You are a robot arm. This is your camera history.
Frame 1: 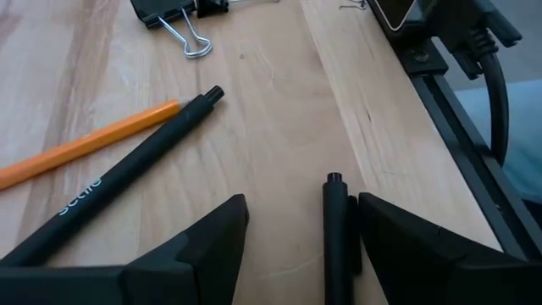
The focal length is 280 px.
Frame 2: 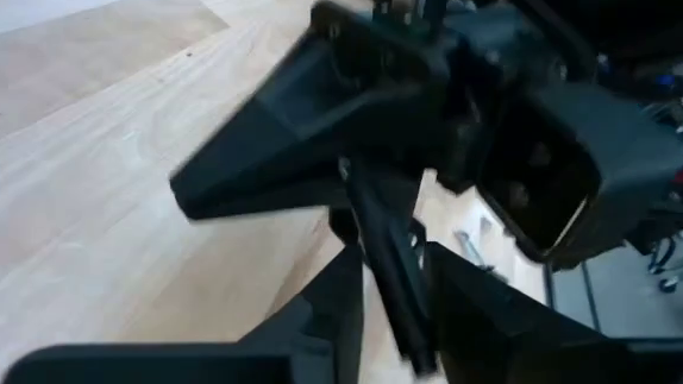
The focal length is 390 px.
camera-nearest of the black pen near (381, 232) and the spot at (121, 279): the black pen near (381, 232)
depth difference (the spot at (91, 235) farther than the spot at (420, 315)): 8 centimetres
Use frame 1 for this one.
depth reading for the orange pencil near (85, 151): 10 centimetres
